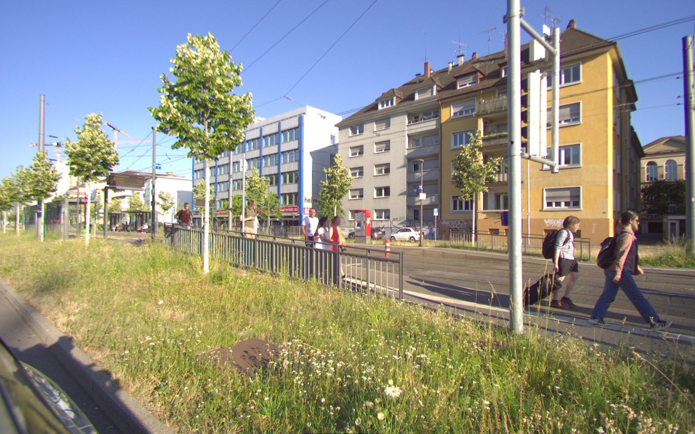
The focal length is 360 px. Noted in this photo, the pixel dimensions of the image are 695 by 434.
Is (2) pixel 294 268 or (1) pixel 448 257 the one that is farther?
(1) pixel 448 257

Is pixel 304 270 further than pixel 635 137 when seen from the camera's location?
No

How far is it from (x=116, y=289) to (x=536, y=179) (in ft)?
105

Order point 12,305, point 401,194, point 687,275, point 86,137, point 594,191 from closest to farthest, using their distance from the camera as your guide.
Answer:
point 12,305, point 687,275, point 86,137, point 594,191, point 401,194

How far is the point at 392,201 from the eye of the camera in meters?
43.6

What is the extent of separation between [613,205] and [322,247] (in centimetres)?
3048

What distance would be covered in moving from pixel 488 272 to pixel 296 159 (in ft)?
173

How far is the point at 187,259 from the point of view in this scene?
9497 millimetres

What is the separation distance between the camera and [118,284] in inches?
303

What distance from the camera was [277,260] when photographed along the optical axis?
8.22 m

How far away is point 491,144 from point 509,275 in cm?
2630

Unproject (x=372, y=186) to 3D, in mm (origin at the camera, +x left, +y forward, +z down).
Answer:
(-3838, 45622, -3669)

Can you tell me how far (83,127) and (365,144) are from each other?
115ft

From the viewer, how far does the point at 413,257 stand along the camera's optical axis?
15942mm

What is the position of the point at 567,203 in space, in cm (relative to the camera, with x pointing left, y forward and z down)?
(-2098, 3356, -111)

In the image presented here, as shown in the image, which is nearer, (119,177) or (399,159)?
(119,177)

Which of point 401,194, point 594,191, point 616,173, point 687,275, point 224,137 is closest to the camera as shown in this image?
point 224,137

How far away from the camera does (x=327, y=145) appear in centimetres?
5886

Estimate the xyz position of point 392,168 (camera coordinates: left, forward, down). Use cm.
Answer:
(-608, 4362, -554)

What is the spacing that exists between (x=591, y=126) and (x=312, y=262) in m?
29.7

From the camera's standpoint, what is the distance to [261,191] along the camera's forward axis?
105 feet

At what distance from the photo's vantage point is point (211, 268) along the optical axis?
7.87 m

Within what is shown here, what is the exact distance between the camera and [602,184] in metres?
27.6
